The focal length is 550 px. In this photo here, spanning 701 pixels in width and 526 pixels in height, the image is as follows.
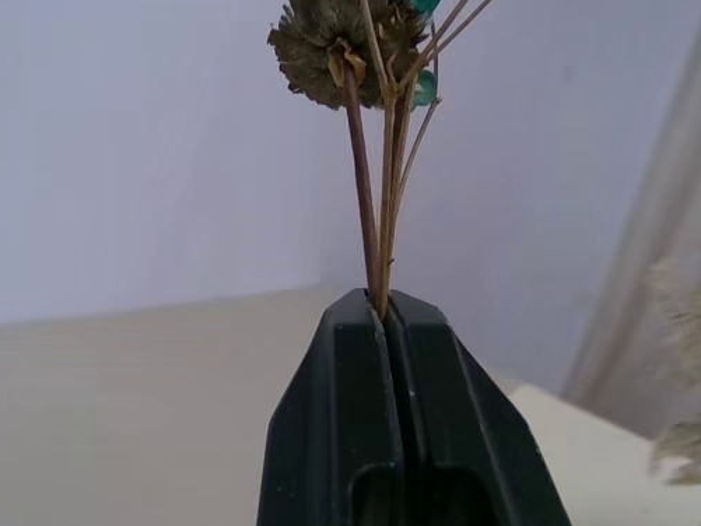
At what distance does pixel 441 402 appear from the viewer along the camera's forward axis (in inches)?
2.65

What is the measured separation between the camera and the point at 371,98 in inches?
4.10

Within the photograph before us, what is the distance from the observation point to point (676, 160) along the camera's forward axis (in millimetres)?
1030

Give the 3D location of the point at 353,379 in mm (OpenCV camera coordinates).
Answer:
(0, 15, 68)

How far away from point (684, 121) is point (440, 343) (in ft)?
3.769

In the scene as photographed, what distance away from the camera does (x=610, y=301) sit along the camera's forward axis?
3.655 feet

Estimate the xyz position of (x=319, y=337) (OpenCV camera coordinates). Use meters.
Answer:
(-0.004, 0.011, 0.078)

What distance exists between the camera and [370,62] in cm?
10.1

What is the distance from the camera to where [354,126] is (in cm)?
11.5

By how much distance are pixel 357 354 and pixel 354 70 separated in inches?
2.16

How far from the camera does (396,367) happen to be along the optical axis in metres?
0.073

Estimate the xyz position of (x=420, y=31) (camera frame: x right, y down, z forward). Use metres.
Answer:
(0.013, -0.042, 0.101)

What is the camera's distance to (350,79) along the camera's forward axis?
10.1 centimetres

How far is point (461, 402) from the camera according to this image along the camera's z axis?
0.068 metres

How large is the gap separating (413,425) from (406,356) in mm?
11
